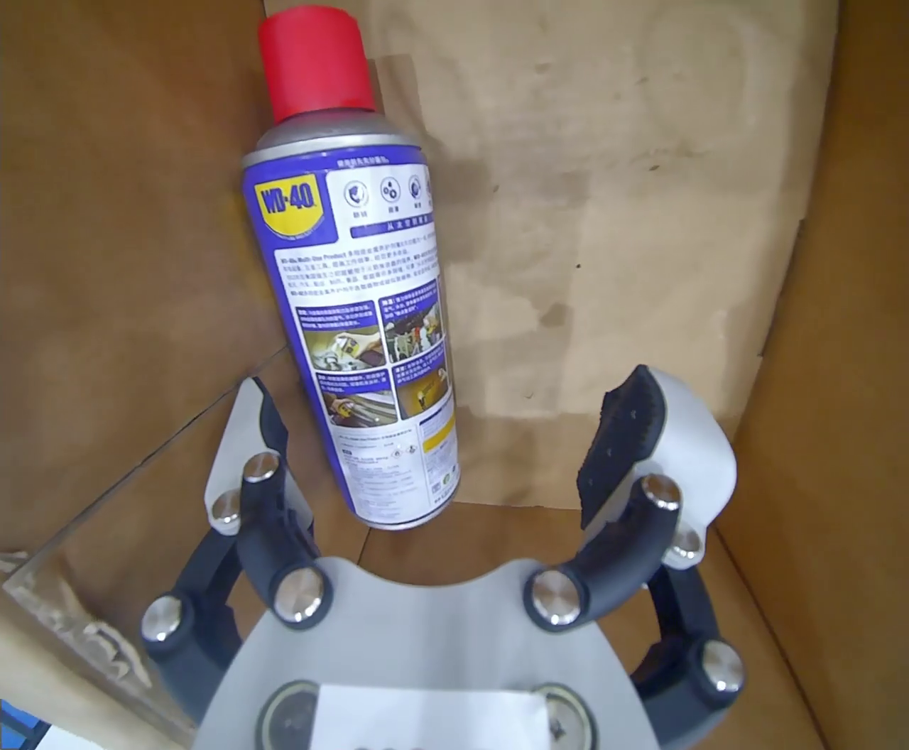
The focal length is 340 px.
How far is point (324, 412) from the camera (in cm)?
13.5
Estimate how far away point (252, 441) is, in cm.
9.4
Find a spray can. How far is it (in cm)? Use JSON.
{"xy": [336, 188], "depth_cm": 9.4}
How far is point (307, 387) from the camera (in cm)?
13.6
